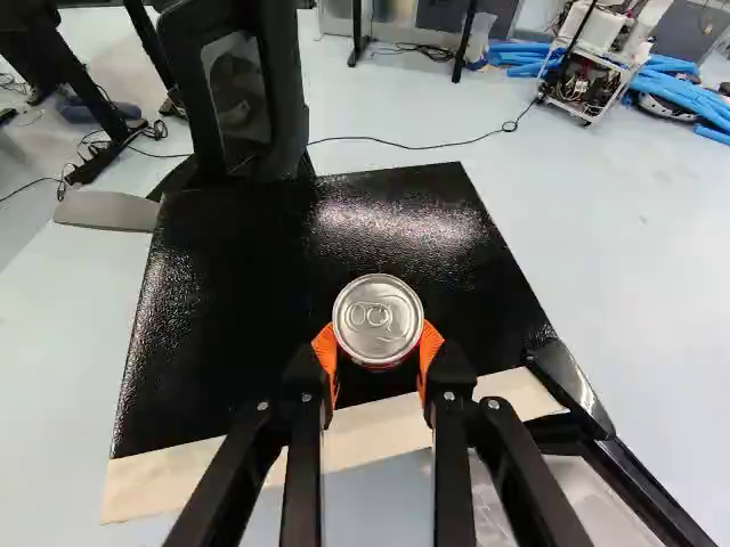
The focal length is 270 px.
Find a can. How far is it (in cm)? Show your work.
Location: (376, 310)
Opposite edges: (345, 351), (410, 287)
Span in the image = √((410 - 345)² + (351 - 287)²) = 91 px
True span ≈ 5.8 cm
Distance from the camera = focal length · true span / span in the image = 270 · 5.8 / 91 = 17.2 cm
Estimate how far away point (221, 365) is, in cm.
29.0
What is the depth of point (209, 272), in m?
0.345
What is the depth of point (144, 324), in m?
0.309
